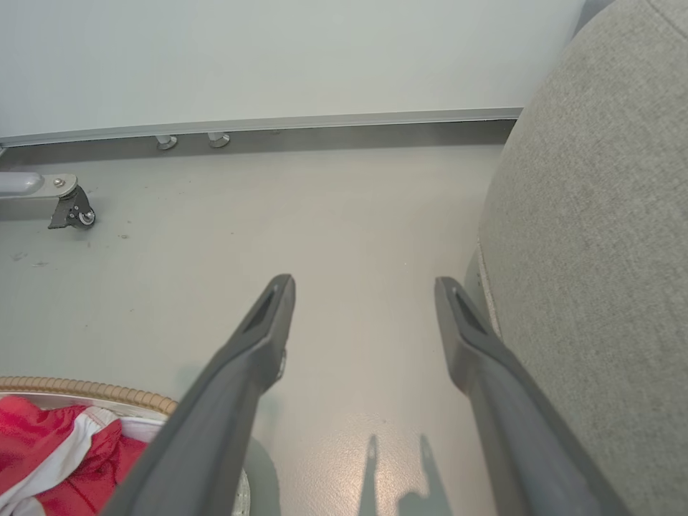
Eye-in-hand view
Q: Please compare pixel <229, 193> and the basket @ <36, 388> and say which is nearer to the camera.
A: the basket @ <36, 388>
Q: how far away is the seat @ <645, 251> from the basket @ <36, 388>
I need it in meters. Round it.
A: approx. 0.39 meters
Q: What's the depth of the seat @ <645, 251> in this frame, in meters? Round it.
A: approx. 0.13 meters
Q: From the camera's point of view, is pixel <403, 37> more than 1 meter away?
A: nope
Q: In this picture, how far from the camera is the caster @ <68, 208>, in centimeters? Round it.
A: approx. 52 centimeters
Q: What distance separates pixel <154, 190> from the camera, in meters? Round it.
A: approx. 0.60 meters
